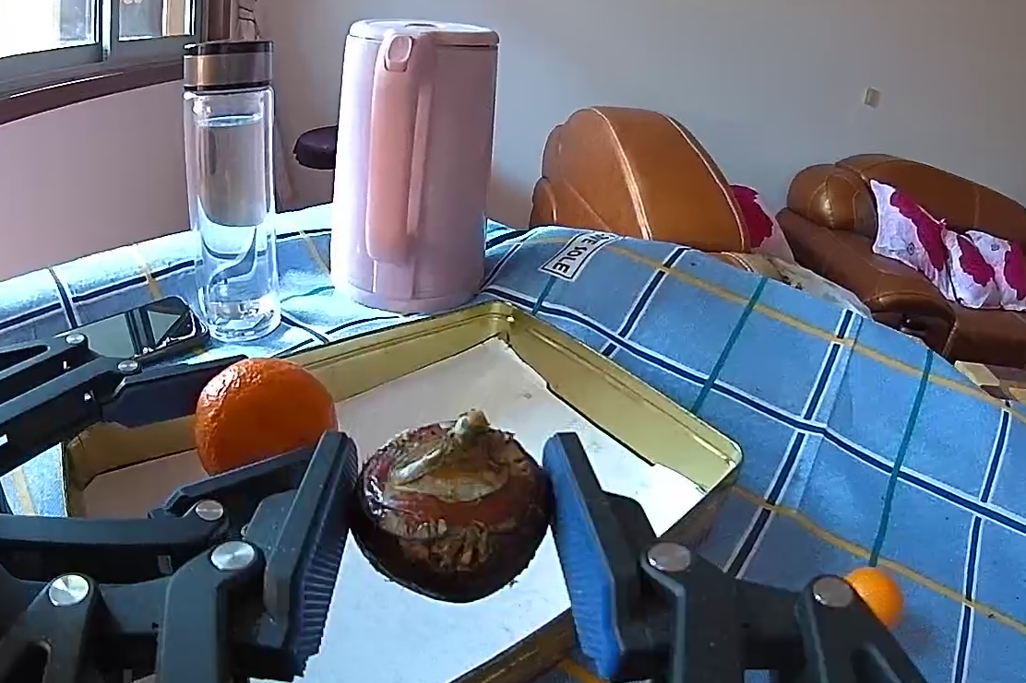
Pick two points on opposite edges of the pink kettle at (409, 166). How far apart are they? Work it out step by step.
Real span ≈ 12.3 cm
Edges: (336, 161), (489, 172)
Apparent span = √((489 - 336)² + (172 - 161)²) = 153 px
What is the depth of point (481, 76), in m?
0.401
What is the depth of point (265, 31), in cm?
230.1
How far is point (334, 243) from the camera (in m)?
0.484
